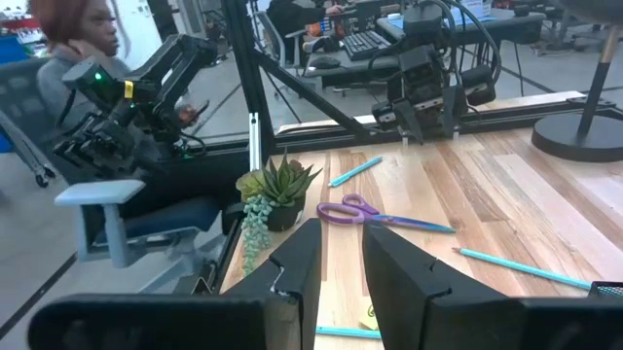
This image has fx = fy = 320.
Please say which way the thin teal pen @ (513, 265) must be moved horizontally for it to be centred in this photo.
Answer:
Left
Imagine sliding the thin teal pen @ (513, 265) to where the scissors @ (353, 207) is: how far left/right, up/down and forward/back does it go, by the camera's axes? In inches, please.
Answer:
6.9 inches left, 2.3 inches up, 5.3 inches forward
